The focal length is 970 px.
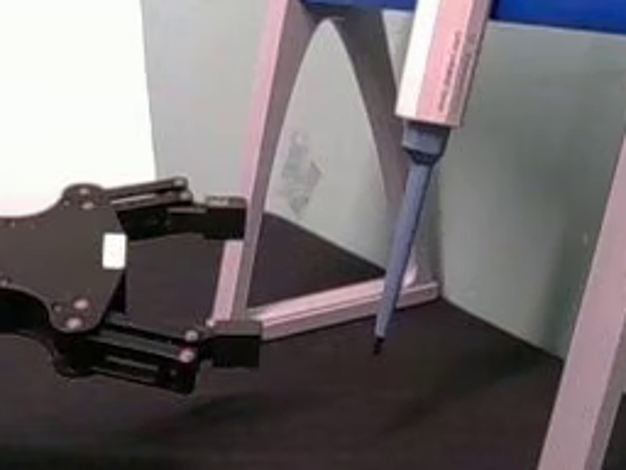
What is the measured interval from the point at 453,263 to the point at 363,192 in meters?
0.124

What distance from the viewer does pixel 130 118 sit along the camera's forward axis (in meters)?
1.119

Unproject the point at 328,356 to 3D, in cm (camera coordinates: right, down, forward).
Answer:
(0.9, 7.4, 58.3)

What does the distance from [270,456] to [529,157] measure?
24.2cm

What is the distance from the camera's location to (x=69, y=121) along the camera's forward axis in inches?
42.84

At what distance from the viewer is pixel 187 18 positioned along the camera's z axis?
3.207ft

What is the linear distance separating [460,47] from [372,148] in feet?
1.053

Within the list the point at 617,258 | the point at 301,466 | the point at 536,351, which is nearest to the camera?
the point at 617,258

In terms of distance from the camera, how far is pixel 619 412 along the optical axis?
1.662 ft

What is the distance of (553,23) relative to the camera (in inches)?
15.41

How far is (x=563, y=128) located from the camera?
21.79 inches

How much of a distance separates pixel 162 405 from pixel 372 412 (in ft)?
0.380

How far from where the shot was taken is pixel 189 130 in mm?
1026

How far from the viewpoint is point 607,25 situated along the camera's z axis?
1.211 ft

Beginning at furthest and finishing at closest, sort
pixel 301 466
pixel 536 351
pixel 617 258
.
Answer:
pixel 536 351 → pixel 301 466 → pixel 617 258

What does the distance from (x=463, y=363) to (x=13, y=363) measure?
0.890 feet

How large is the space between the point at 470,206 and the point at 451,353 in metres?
0.104

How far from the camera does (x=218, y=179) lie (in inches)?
38.75

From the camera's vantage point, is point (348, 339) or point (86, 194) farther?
point (348, 339)

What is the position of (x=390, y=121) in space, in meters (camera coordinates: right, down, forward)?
(0.048, -0.070, 0.617)

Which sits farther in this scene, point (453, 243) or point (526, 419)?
point (453, 243)

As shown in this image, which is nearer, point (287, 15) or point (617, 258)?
point (617, 258)

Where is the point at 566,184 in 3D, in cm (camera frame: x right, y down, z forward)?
(14.3, -2.7, 55.7)
